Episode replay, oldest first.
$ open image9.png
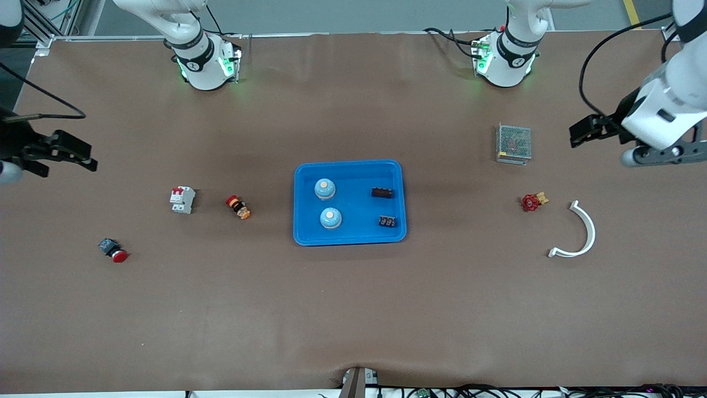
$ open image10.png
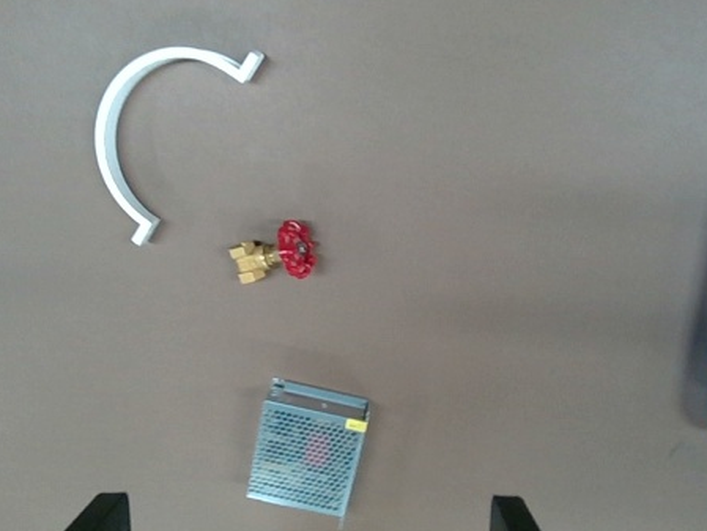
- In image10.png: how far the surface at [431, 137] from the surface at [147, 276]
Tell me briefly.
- approx 11.6 inches
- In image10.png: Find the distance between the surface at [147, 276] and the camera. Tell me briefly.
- Approximately 22.9 inches.
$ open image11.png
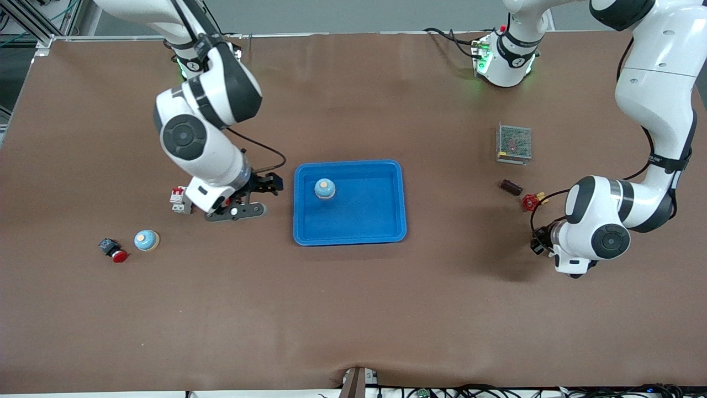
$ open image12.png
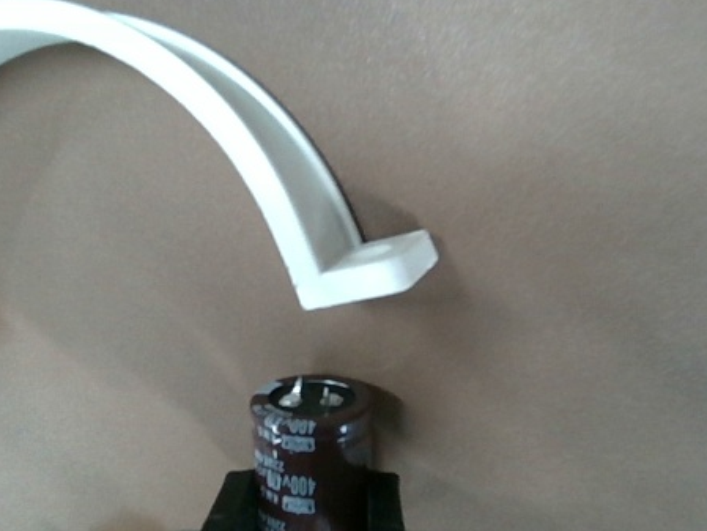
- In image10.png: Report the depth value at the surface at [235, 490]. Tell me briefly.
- Depth: 24.9 inches.
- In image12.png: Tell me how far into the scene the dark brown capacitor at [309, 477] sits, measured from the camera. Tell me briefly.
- Somewhere near 5.4 inches.
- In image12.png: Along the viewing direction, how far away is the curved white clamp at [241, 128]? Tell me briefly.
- Maybe 5.0 inches.
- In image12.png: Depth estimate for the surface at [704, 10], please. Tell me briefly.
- That's 4.7 inches.
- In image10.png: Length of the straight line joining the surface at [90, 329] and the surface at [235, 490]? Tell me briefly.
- About 8.8 inches.
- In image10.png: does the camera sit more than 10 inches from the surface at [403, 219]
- yes
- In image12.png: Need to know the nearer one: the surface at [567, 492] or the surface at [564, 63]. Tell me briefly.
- the surface at [564, 63]
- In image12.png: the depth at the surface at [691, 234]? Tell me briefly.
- 5.1 inches, roughly.
